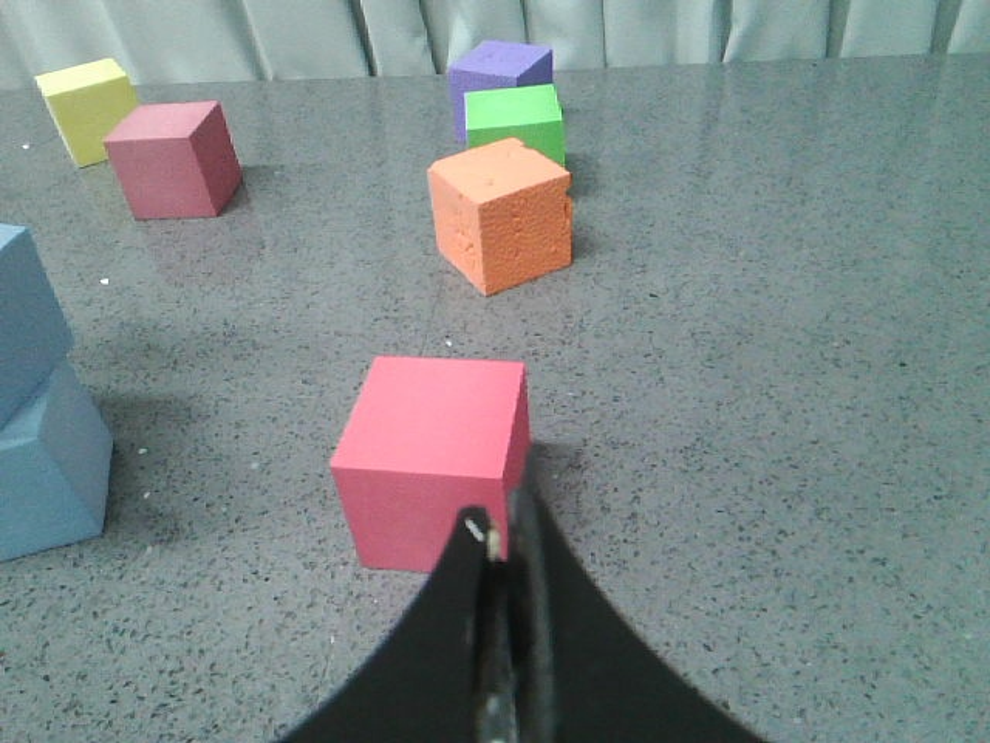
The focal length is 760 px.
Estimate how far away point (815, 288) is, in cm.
42.2
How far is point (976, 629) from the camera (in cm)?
26.5
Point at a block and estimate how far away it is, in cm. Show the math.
Location: (435, 441)
Edge pixels: (425, 570), (433, 360)
Apparent span = √((433 − 425)² + (570 − 360)²) = 210 px
Real span ≈ 8.2 cm
Depth = focal length × real span / apparent span = 760 × 8.2 / 210 = 29.7 cm
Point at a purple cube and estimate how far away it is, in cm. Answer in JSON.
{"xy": [497, 62], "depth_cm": 56.7}
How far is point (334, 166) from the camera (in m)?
0.591
